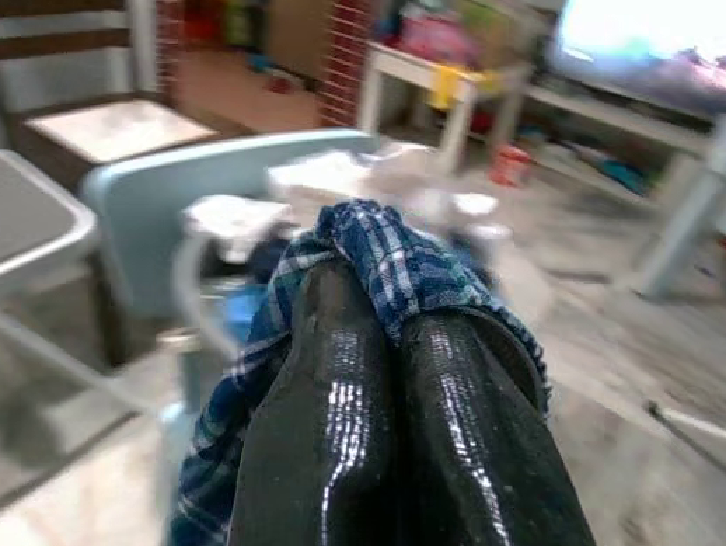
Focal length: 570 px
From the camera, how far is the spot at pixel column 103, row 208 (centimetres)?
59.0 cm.
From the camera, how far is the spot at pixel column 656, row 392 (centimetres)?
139.7 cm.
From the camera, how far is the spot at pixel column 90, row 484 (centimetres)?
98.5 cm.
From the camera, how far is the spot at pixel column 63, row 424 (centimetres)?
107.2 cm.
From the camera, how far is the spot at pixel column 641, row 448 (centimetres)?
124.1 cm.
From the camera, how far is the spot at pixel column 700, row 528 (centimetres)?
109.7 cm.
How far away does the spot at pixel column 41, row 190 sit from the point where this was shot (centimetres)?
94.5 cm.
